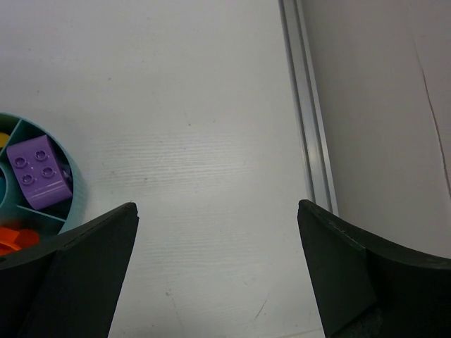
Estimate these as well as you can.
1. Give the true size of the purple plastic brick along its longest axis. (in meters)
0.059 m
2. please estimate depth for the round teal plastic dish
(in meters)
0.265 m
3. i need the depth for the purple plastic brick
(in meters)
0.234 m
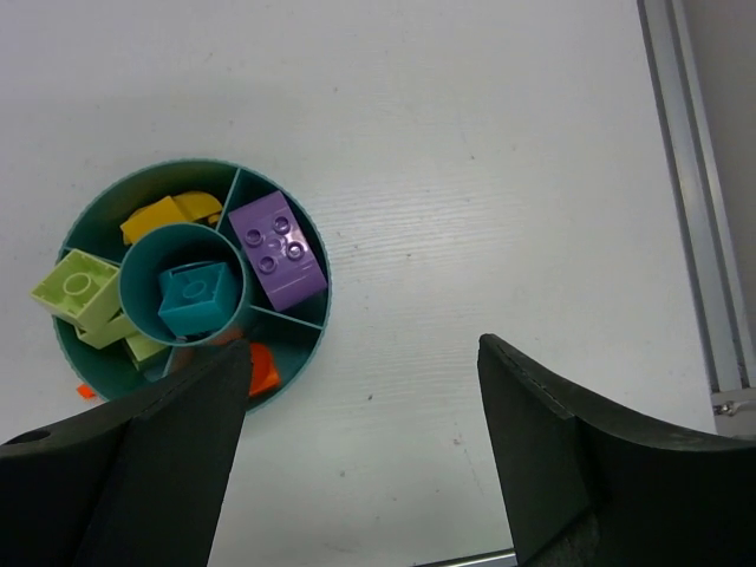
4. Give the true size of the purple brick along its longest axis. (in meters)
0.059 m
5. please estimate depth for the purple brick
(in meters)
0.249 m
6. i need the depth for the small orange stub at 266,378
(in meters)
0.281 m
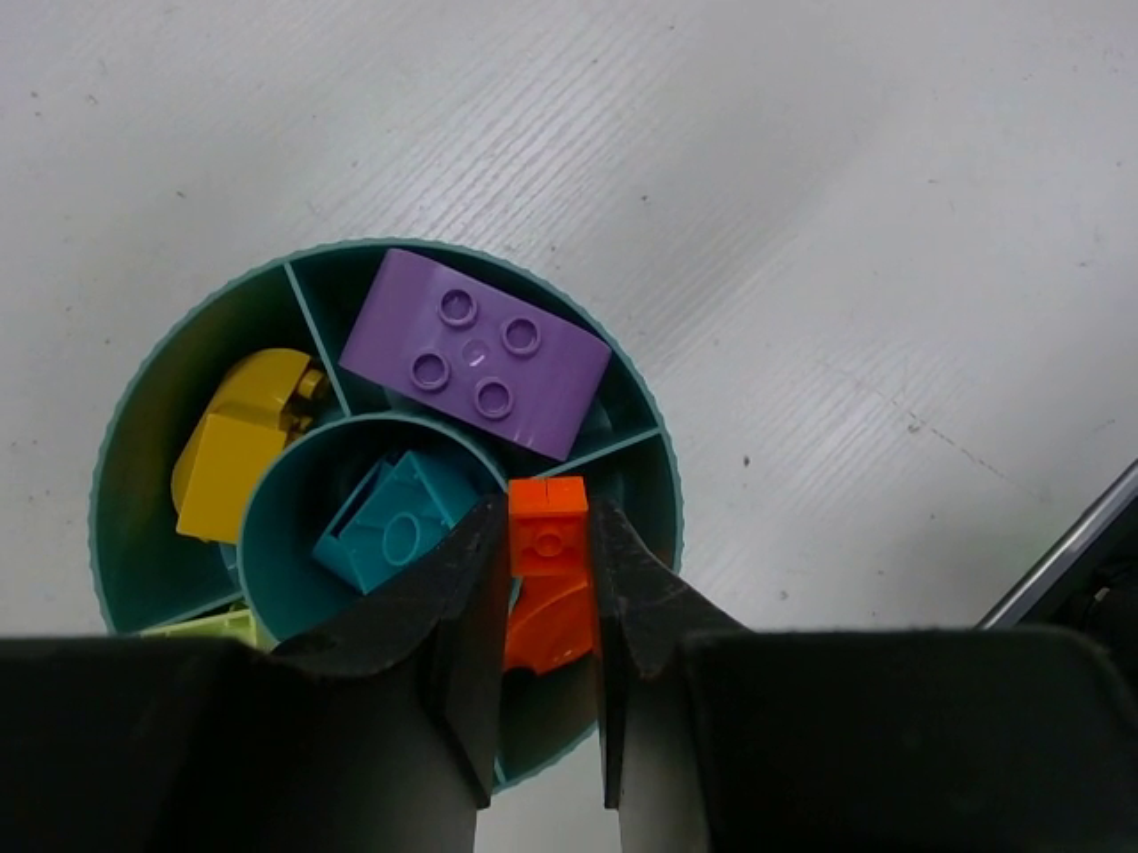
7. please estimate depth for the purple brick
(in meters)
0.160 m
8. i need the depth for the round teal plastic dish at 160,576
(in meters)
0.191 m
